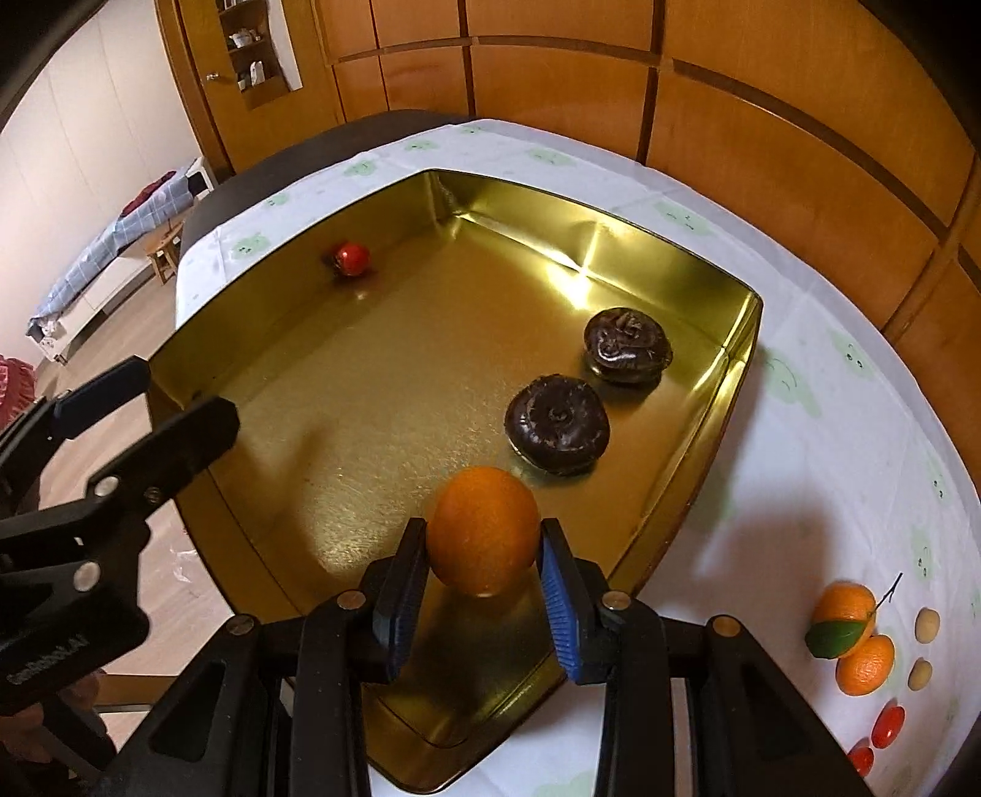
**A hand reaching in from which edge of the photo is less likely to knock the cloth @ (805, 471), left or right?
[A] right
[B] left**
B

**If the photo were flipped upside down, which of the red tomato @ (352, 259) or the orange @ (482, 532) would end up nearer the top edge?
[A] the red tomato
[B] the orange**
B

